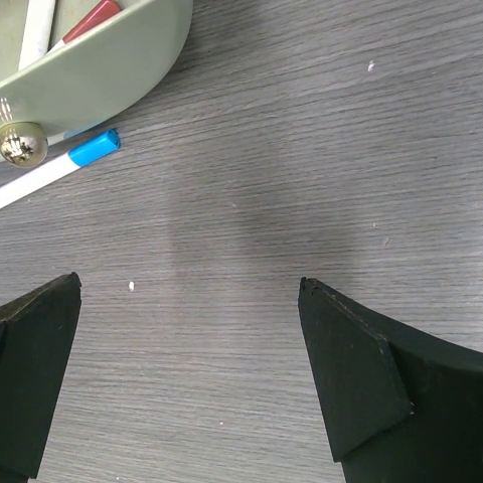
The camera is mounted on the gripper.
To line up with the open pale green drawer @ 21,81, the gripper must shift left.
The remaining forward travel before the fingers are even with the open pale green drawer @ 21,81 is 5.5 centimetres.
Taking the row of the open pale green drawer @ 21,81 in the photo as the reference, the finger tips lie below it.
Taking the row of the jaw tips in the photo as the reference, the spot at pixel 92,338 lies below it.
